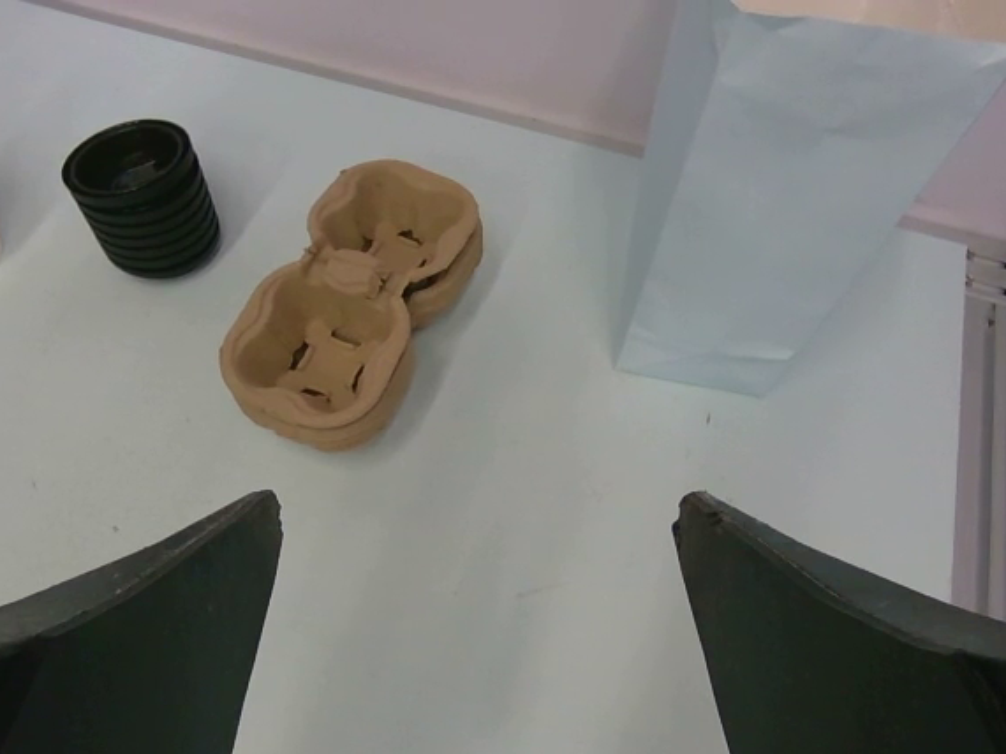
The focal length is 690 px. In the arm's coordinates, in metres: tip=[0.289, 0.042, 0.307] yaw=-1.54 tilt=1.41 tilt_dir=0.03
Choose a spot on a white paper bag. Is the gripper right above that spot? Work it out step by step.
White paper bag: pixel (800, 131)
Spot straight below the gripper: (470, 703)
Offset right in the image ≈ 0.145 m
Offset up in the image ≈ 0.208 m
Image right, in the arm's axes = (cos(yaw), sin(yaw)) = (cos(-1.54), sin(-1.54)) = (0.031, -1.000)
Image up, in the arm's axes = (-sin(yaw), cos(yaw)) = (1.000, 0.031)
Move = offset right × image right + offset up × image up = 0.145 × (0.031, -1.000) + 0.208 × (1.000, 0.031) = (0.212, -0.139) m
Goal = tip + move = (0.289, 0.042) + (0.212, -0.139) = (0.501, -0.097) m
Length of the move = √(0.212² + (-0.139)²) = 0.254 m
Lined up (within 0.02 m)? 0.254 ≥ 0.02, so no
